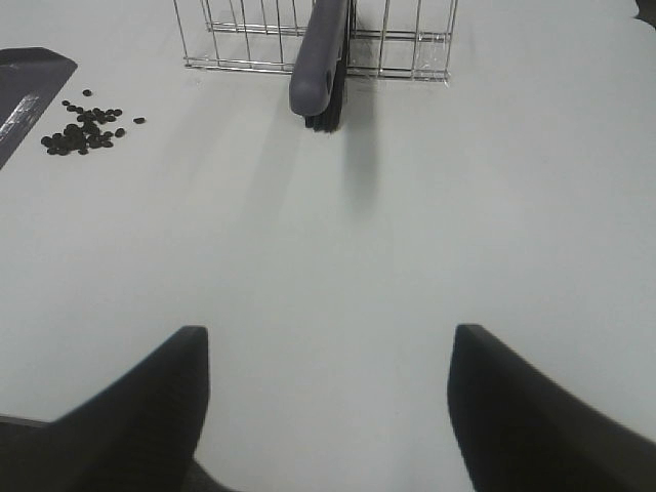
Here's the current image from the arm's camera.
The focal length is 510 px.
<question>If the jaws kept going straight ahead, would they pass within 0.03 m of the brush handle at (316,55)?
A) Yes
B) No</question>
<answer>B)</answer>
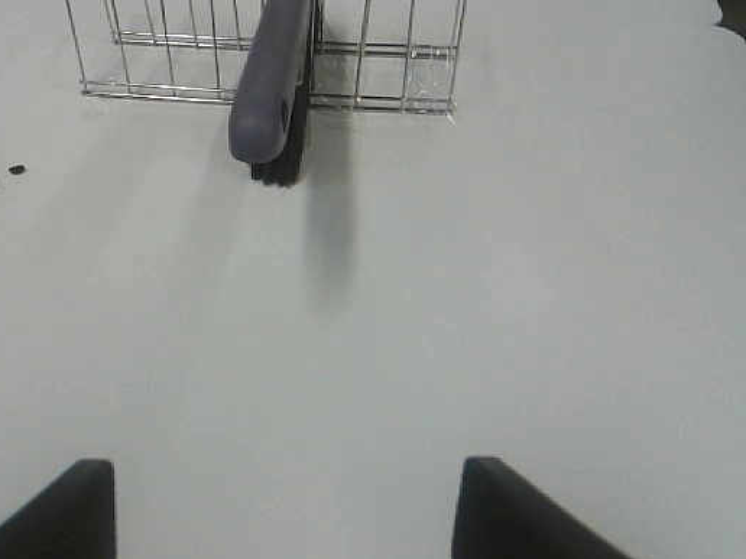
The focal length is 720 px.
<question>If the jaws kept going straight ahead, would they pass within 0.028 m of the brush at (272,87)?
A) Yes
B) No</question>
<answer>B)</answer>
